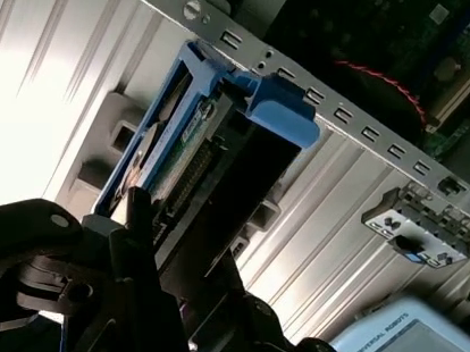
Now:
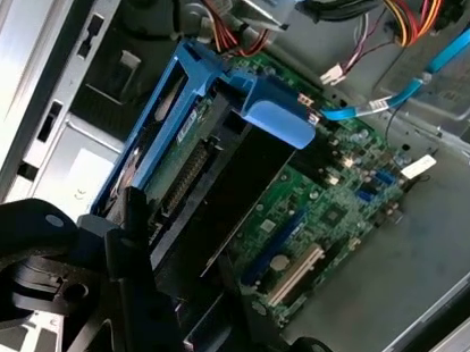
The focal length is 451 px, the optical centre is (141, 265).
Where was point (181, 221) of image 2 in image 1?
moved
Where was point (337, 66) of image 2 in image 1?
out of view
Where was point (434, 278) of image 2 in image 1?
out of view
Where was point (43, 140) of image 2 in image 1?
out of view
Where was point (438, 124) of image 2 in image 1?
out of view
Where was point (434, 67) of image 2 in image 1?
out of view
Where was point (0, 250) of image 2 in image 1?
on the gripper
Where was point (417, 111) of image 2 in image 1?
out of view
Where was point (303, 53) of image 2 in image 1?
out of view
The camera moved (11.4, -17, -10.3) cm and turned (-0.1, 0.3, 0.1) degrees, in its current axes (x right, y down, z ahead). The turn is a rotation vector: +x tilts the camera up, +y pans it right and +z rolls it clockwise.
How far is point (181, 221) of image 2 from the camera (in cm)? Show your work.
Same point in image 1: it moved, so can't triangulate
Estimated depth ≈ 13.3 cm
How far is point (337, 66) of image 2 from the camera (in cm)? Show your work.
Same point in image 1: out of view, so can't triangulate
Estimated depth ≈ 38.9 cm
